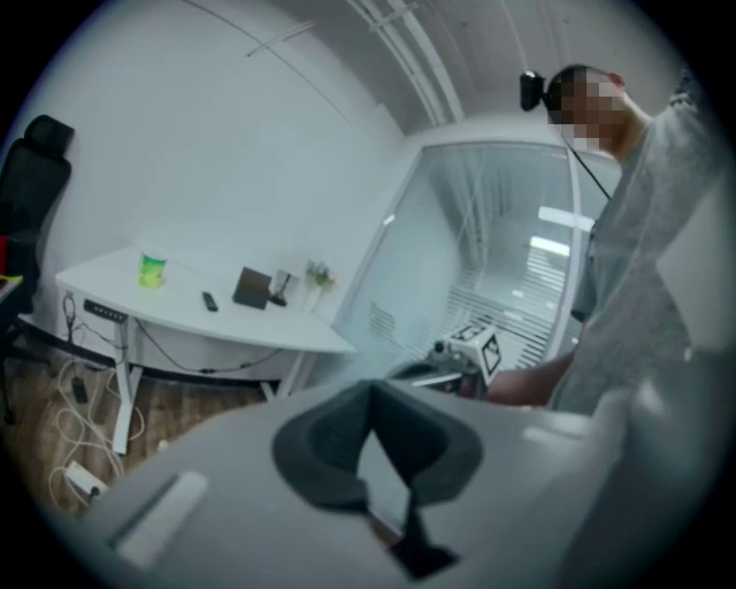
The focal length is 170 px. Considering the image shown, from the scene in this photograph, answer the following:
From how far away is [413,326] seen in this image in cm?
86.5

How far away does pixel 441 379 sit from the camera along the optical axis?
200mm

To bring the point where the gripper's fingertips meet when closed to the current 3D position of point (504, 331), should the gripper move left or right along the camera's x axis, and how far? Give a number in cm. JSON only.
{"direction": "right", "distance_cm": 54.7}

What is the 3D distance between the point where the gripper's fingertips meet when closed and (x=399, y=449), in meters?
0.047

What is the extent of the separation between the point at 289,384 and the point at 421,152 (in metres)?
2.050

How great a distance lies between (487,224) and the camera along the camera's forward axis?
0.775 m

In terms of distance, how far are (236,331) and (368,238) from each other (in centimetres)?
97.9

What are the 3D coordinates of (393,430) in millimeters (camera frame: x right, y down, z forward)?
(13, 77, 83)

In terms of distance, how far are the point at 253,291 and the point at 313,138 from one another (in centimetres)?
103.9

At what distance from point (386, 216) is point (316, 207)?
19.62 inches

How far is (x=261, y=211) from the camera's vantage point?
85.9 cm

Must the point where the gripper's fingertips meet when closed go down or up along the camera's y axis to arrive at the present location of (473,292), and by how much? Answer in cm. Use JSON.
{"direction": "up", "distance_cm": 6.3}

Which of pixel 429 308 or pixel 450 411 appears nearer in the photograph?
pixel 450 411

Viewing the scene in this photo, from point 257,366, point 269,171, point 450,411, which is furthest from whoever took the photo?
point 257,366

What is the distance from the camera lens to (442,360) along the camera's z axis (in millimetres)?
250

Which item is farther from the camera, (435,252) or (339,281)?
(339,281)

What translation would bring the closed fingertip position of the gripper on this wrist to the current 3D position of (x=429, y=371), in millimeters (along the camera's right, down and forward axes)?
(82, 62, 133)

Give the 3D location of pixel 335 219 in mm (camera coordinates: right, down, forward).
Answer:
(-261, -562, 1209)

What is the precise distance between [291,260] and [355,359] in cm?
70.7

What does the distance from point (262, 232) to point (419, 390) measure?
1138 mm

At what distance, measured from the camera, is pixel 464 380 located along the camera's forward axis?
8.11 inches

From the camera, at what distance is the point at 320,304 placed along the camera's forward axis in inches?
49.47

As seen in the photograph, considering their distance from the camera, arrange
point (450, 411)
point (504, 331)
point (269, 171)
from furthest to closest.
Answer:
point (269, 171)
point (504, 331)
point (450, 411)

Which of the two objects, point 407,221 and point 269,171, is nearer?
point 269,171

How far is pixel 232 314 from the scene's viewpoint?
56.8 cm

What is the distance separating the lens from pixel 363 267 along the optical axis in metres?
1.173

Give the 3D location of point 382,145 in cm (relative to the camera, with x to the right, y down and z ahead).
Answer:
(10.5, -131.5, 124.3)
